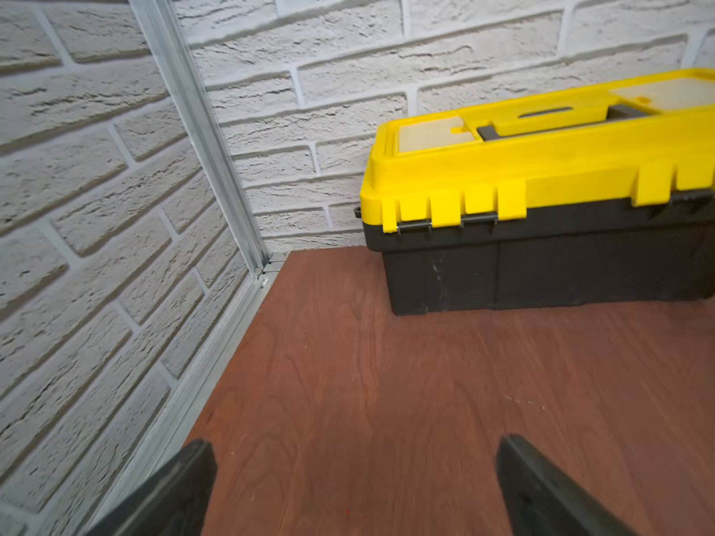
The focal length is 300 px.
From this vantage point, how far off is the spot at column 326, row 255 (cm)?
52.1 cm
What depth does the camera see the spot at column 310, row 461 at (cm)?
26.0 cm
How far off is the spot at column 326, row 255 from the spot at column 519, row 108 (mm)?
330 mm
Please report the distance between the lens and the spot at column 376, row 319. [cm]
37.9 cm
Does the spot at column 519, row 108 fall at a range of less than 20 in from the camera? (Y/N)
Y
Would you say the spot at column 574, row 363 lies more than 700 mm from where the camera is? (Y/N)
N
